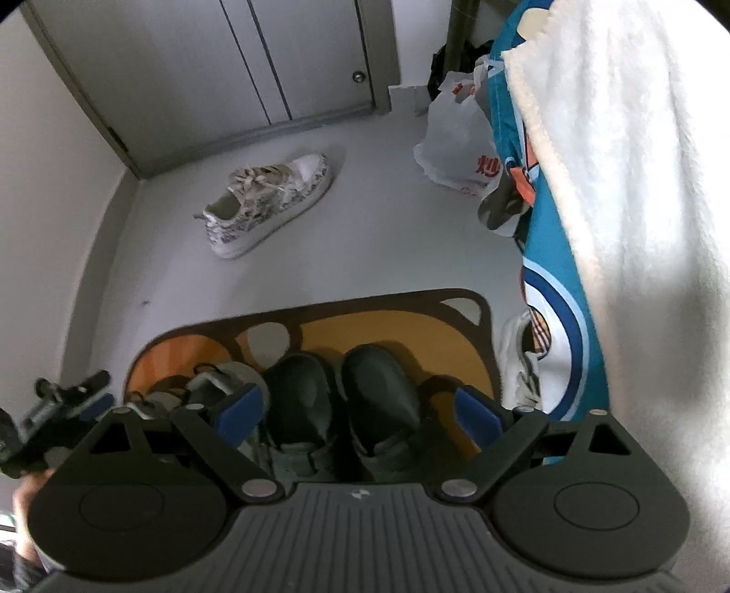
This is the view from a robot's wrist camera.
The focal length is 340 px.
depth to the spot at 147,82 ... 0.554m
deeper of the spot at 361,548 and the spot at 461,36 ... The spot at 461,36
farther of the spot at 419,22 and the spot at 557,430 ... The spot at 419,22
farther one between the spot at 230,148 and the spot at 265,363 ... The spot at 230,148
